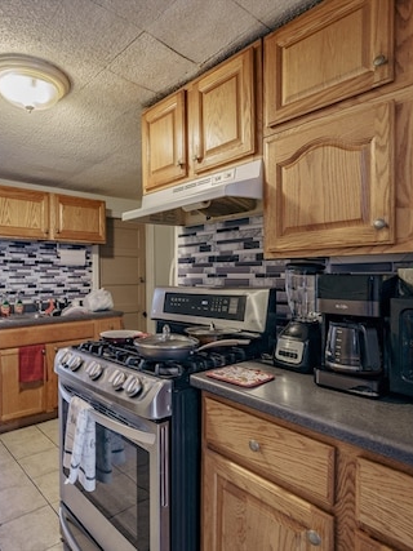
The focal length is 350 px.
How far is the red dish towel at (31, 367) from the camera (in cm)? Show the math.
Edges: (31, 345), (31, 385)
Actual size ≈ 31.7 cm
Apparent size = 385 − 345 = 40 px
Depth = focal length × actual size ÷ apparent size = 350 × 31.7 ÷ 40 = 277.4 cm
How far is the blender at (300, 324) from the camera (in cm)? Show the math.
Edges: (306, 262), (295, 371)
Actual size ≈ 39.4 cm
Apparent size = √((306 − 295)² + (371 − 262)²) = 110 px
Depth = focal length × actual size ÷ apparent size = 350 × 39.4 ÷ 110 = 125.4 cm
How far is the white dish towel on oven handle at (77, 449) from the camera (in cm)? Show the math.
Edges: (79, 397), (79, 483)
Actual size ≈ 33.2 cm
Apparent size = 483 − 397 = 86 px
Depth = focal length × actual size ÷ apparent size = 350 × 33.2 ÷ 86 = 135.1 cm
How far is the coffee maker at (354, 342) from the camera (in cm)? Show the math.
Edges: (356, 273), (354, 394)
Actual size ≈ 35.9 cm
Apparent size = √((356 − 354)² + (394 − 273)²) = 121 px
Depth = focal length × actual size ÷ apparent size = 350 × 35.9 ÷ 121 = 103.8 cm
